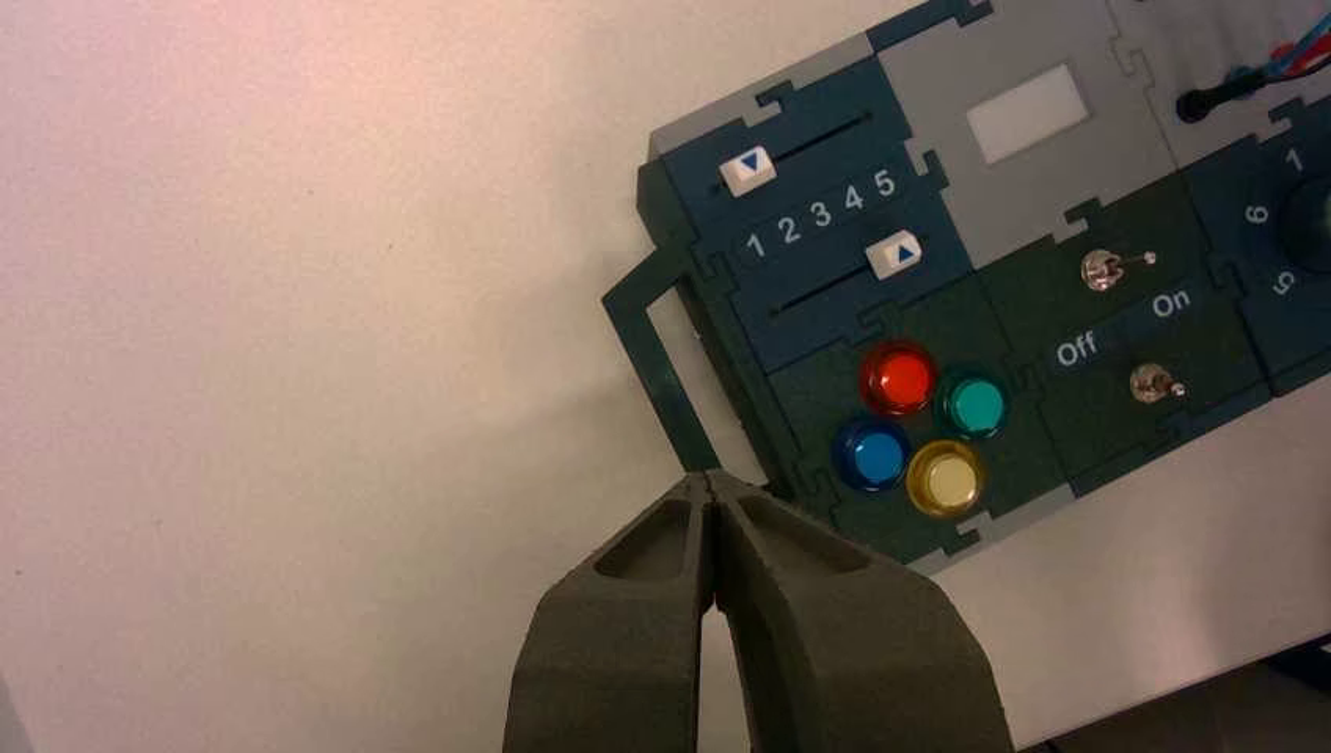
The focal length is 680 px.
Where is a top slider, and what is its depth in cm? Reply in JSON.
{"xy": [749, 171], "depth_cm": 26.1}
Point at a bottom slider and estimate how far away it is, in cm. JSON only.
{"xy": [893, 256], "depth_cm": 26.7}
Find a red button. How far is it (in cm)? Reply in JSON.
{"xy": [901, 378], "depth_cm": 27.4}
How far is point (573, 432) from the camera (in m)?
0.364
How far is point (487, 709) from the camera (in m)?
0.369
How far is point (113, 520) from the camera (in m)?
0.354
